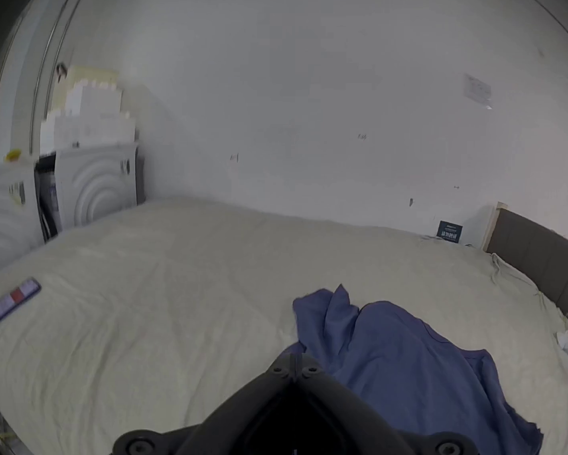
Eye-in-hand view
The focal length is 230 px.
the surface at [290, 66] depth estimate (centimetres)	99.0
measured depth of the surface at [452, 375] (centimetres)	26.8
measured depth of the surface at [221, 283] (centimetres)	47.9
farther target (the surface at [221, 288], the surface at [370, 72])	surface at [370, 72]
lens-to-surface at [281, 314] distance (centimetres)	40.7
